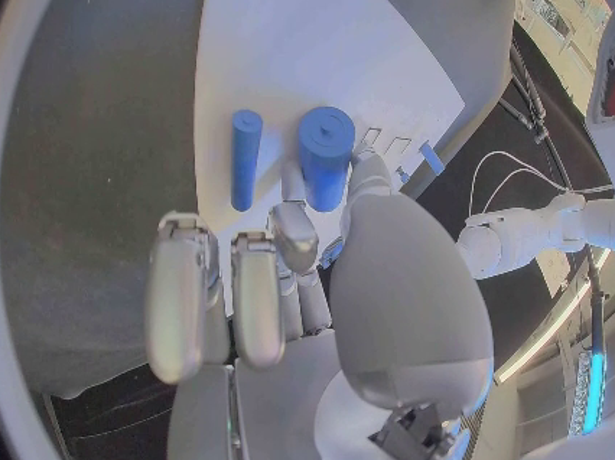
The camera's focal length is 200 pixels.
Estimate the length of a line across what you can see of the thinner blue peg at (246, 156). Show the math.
Real span ≈ 4.9 cm
Edge pixels: (244, 211), (248, 110)
Span in the image = √((248 − 244)² + (211 − 110)²) = 101 px
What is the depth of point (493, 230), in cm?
32.2
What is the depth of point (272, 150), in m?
0.112
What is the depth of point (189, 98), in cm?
6.3
